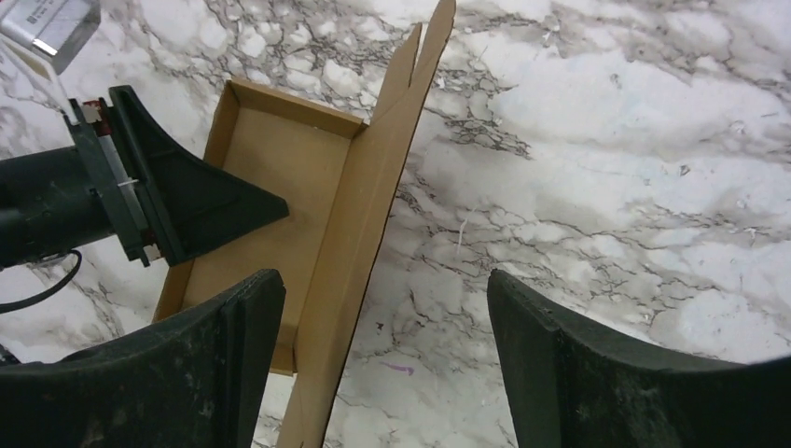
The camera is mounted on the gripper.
The box @ (x=303, y=149) left of the gripper?
(A) Yes
(B) No
A
Estimate how much forward motion is left before the fingertips draw even with the box @ (x=303, y=149).
(A) 0.257m
(B) 0.169m
B
